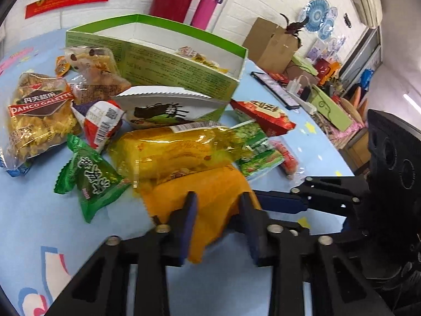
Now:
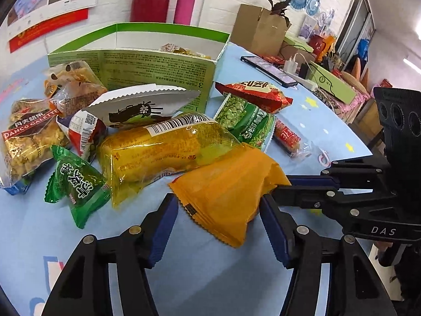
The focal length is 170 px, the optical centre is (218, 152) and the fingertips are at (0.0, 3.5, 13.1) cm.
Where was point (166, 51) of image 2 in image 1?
[186, 55]
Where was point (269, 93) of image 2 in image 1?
[278, 118]
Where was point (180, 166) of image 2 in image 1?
[193, 167]
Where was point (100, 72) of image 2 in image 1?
[119, 63]
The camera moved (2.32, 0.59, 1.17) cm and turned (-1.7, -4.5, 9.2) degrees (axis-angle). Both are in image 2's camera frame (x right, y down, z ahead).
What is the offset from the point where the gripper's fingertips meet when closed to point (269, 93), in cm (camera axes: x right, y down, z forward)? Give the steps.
Match in image 1: (278, 118)
Lens distortion: small
With the camera's turn undone = (278, 118) rotated by (1.7, 4.5, -9.2) degrees = (287, 101)
Shift in x = 287 - 269 = 18 px
Pixels from centre = 287 - 218 = 69 px
Depth = (focal length * move right - pixels from centre * move ahead) / shift = (170 * 2.32 - 69 * 1.17) / 18 = (394.4 - 80.73) / 18 = 313.67 / 18 = 17.4 cm
Right of the camera ≈ 5.6 cm
Down from the camera ≈ -6.6 cm
Offset = (right, down, depth) - fingertips = (5.6, -6.6, 17.4) - (0.0, 3.5, 13.1) = (5.6, -10.1, 4.3) cm
Between the fingers? no
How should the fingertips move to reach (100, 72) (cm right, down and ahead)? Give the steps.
Match in image 1: (119, 63)
Lens distortion: too large to triangulate
Depth ≈ 15.3 cm
Right of the camera ≈ -14.5 cm
Down from the camera ≈ -9.8 cm
Offset = (right, down, depth) - fingertips = (-14.5, -9.8, 15.3) - (0.0, 3.5, 13.1) = (-14.5, -13.3, 2.2) cm
Between the fingers? no
